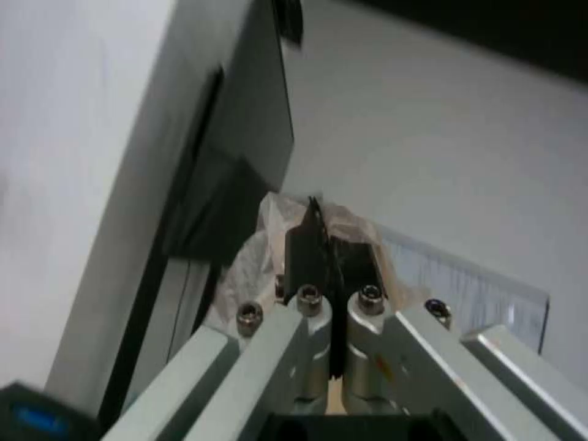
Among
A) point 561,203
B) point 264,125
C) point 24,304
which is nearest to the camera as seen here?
point 24,304

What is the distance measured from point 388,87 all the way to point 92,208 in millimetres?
2185

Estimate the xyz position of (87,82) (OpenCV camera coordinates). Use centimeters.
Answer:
(-51.7, -25.4, 74.2)

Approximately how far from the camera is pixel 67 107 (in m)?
0.739

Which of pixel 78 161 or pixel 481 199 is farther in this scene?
pixel 481 199

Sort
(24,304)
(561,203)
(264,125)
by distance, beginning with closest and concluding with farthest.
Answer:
(24,304) < (264,125) < (561,203)

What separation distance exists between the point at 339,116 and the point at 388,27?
66.8 centimetres

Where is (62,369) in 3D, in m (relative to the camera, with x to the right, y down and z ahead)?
(-0.566, 0.276, 0.723)

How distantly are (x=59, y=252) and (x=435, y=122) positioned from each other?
239.0 cm

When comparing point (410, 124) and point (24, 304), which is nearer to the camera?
point (24, 304)

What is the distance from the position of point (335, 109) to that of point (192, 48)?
1651mm

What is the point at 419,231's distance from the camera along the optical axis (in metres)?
2.305

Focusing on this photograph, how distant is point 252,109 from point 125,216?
422mm

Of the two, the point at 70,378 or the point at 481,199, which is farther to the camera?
the point at 481,199

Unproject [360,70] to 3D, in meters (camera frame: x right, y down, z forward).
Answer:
(0.523, -0.890, 2.386)

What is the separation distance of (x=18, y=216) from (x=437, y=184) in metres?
2.368

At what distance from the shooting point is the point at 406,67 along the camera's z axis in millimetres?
2366

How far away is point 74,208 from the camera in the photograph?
0.713 metres

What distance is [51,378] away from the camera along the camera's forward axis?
0.702 meters

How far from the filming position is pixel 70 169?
72.0 cm

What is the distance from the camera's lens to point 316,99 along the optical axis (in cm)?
239.9

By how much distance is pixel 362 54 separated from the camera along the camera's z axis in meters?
2.395

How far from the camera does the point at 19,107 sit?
2.438ft
